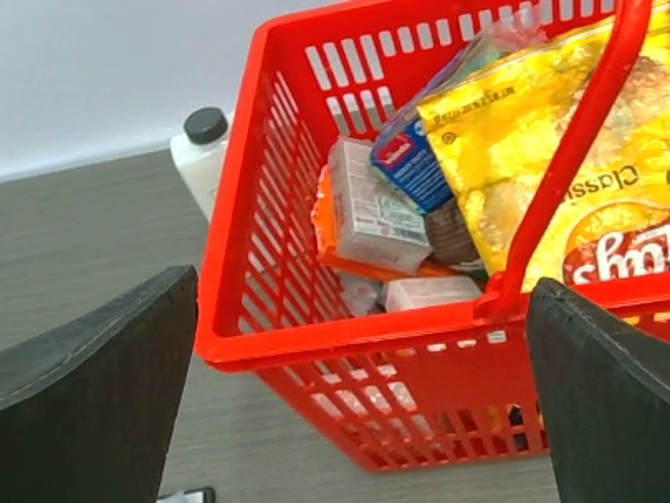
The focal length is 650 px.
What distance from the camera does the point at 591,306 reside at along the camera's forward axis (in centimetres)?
11.9

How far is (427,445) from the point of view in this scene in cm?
44.3

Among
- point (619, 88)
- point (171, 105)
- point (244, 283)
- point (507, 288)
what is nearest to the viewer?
point (619, 88)

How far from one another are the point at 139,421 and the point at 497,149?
13.50 inches

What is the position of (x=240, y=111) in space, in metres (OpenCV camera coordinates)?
(-0.064, -0.095, 0.439)

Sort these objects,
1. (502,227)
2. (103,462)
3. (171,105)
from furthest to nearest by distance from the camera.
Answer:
(171,105)
(502,227)
(103,462)

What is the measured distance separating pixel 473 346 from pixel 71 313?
510 millimetres

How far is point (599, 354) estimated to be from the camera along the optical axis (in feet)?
0.33

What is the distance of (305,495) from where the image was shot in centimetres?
50.1

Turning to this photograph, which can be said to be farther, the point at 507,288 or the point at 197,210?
the point at 197,210

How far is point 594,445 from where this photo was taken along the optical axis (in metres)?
0.10

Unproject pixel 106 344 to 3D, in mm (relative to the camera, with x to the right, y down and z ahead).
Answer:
(-35, 14, 104)

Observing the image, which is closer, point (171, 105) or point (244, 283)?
point (244, 283)

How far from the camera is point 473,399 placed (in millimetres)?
378

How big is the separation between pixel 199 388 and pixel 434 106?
0.33m

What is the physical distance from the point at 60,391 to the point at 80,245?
0.72 meters

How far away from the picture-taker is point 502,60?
40.7 centimetres

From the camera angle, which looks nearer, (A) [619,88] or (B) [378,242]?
(A) [619,88]

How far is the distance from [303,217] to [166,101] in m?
0.43

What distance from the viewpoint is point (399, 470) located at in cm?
49.0

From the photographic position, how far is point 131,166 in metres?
0.84

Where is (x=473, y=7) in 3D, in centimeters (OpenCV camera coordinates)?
(10.8, -18.9, 48.6)

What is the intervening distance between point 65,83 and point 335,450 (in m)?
0.59
